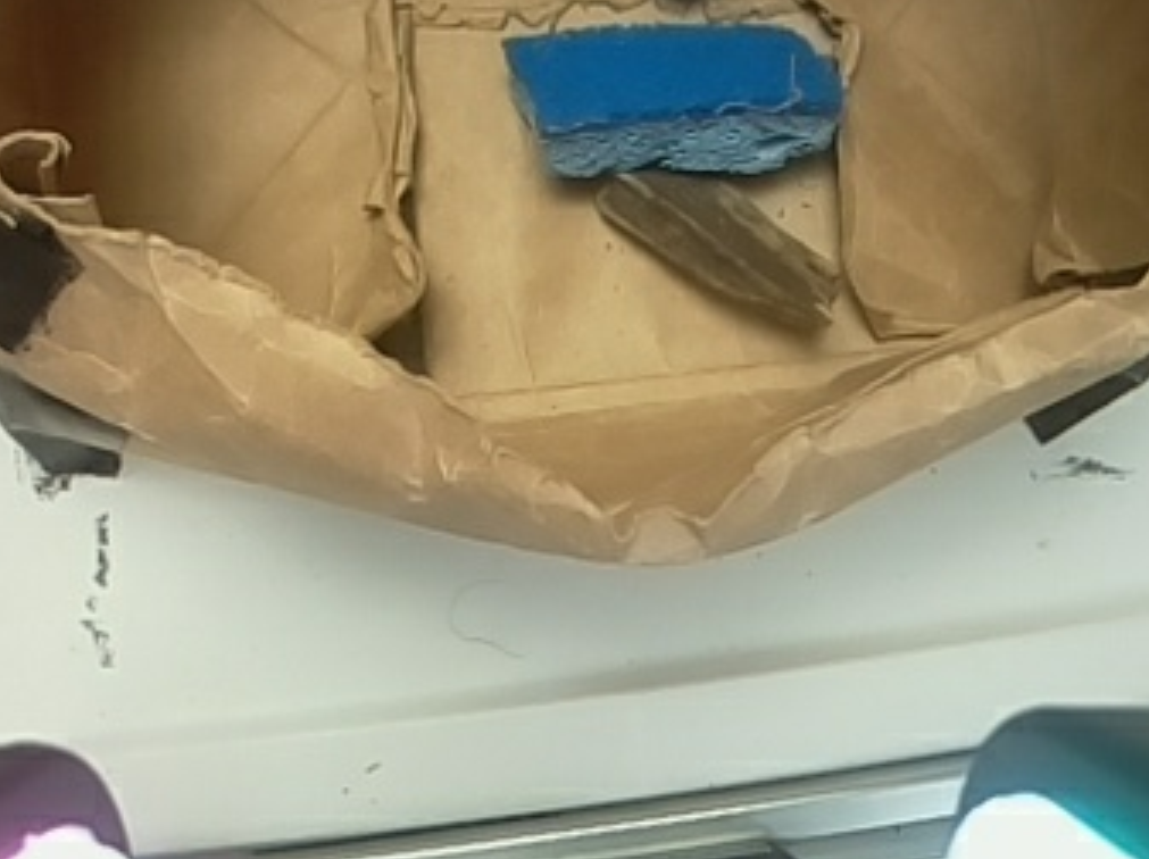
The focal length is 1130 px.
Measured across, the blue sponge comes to 3 centimetres.
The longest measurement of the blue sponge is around 7 centimetres.
